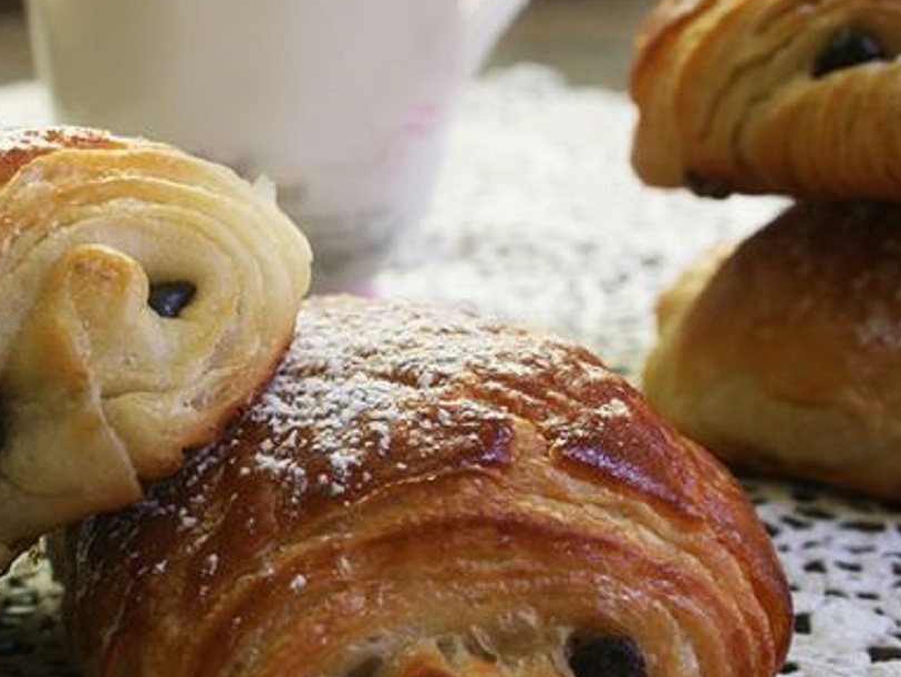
1. In terms of distance to the camera, which is greater: the chocolate croissant pastry at (x=424, y=596) or the spot at (x=806, y=300)? Reply in plain English.
I think the spot at (x=806, y=300).
2. Say whether the spot at (x=406, y=354) is located less than 83 centimeters from the camera that shot this. True or false?
True
3. How much distance separates the camera from the spot at (x=571, y=564)? (Unit: centimetres) Reply in plain English.
I'd say 31.6 centimeters.
4. What's the as-the-crow-flies distance from the chocolate croissant pastry at (x=424, y=596) to the spot at (x=606, y=475)? (Unit: centimetres) Reply in plain English.
I get 2.7 centimeters.
